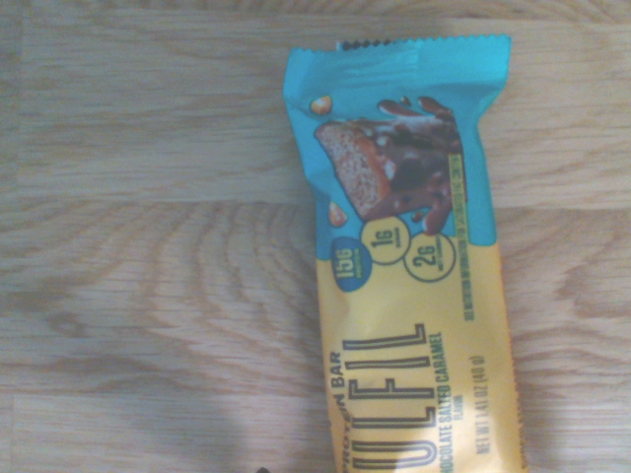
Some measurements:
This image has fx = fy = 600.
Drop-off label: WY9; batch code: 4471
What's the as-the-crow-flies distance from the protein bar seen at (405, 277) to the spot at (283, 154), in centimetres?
4.8 cm
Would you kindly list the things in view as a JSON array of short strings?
["wrapped protein bar", "wood-grain surface"]
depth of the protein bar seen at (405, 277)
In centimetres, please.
15.0 cm
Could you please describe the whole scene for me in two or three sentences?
A wrapped snack in a blue and yellow packet lies on a light surface with a wood grain pattern. The wrapper shows a picture of a chocolate-coated piece along with printed text and round badges. The packet runs off the bottom edge of the photo, and the image is slightly blurry.
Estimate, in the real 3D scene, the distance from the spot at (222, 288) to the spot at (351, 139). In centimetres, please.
5.4 cm
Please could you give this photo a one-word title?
Snack
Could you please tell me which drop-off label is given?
The label is WY9.
